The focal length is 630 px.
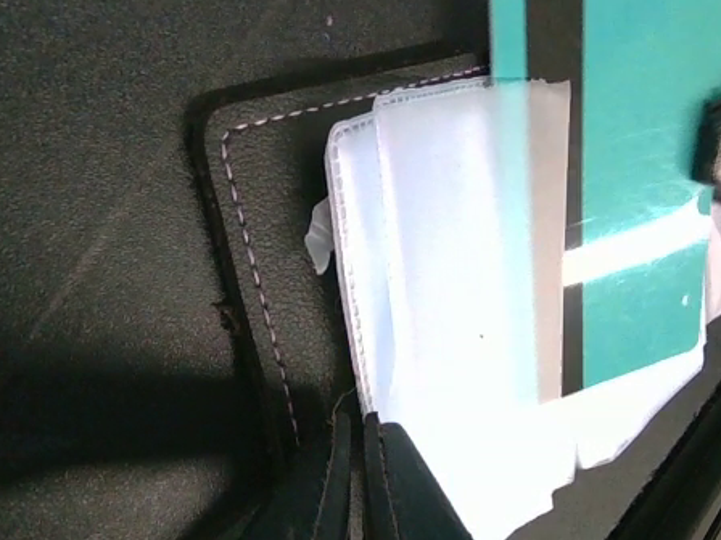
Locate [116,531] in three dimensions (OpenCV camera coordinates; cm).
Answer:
(-3.1, 3.3, 8.0)

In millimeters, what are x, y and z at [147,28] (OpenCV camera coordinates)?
(-26, -30, 75)

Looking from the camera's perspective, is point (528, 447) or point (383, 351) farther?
point (528, 447)

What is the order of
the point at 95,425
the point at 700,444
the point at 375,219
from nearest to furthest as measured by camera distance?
the point at 95,425, the point at 375,219, the point at 700,444

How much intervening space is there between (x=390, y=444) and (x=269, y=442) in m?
0.02

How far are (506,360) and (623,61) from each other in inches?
2.44

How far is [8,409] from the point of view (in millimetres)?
69

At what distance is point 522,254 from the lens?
120mm

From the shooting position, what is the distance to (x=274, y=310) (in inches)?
3.61

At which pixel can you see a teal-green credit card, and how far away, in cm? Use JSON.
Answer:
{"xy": [641, 153], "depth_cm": 12.7}

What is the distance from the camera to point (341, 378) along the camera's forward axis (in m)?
0.10

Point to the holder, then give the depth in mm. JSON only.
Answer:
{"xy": [259, 216], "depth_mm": 89}

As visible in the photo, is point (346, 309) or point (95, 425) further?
point (346, 309)

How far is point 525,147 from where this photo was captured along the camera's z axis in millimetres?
115

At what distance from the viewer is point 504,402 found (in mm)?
127

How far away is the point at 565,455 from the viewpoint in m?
0.15

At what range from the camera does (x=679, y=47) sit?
0.12 metres

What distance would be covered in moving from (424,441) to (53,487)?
0.06 m

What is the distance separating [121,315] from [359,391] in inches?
1.62
